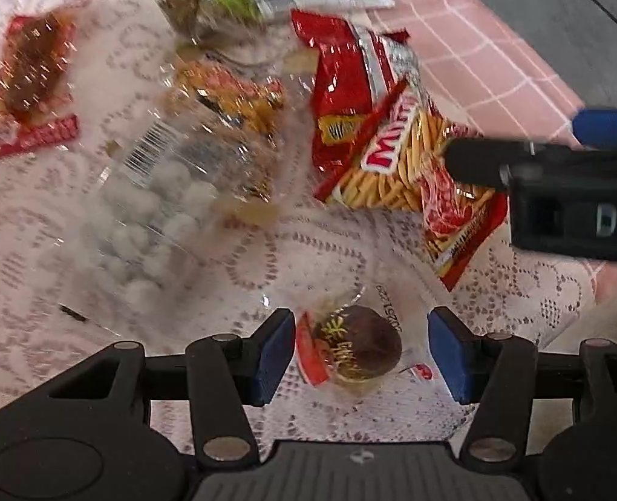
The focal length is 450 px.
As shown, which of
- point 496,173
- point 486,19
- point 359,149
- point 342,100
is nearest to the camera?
point 496,173

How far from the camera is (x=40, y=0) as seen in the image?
9.79 inches

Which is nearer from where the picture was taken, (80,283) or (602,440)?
(602,440)

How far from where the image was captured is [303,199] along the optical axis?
22.1 cm

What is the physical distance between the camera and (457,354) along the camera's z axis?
0.330 feet

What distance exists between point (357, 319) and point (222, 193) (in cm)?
7.9

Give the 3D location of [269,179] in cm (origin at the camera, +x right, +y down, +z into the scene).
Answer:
(-1.9, -3.4, 21.5)

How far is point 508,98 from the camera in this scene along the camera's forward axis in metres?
0.293

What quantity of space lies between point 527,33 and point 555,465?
1.372m

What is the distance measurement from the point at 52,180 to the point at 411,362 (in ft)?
0.632

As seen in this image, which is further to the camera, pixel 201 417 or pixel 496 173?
pixel 496 173

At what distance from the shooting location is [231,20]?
0.231 meters

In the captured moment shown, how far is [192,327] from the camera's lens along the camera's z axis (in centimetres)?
18.5

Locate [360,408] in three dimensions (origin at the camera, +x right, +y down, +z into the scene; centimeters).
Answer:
(2.1, 6.8, 18.6)

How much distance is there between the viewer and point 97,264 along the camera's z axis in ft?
0.567

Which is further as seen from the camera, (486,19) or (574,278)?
(486,19)

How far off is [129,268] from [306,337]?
76 mm

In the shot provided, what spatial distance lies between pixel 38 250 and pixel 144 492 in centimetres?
16.7

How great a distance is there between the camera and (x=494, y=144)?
0.135 metres

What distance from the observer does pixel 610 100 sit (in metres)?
1.064

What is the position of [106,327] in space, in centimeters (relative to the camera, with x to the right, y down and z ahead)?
(-8.6, 3.4, 17.7)

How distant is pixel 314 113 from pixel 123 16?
0.151 m

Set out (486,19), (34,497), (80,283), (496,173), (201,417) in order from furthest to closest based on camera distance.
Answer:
(486,19) → (80,283) → (496,173) → (201,417) → (34,497)
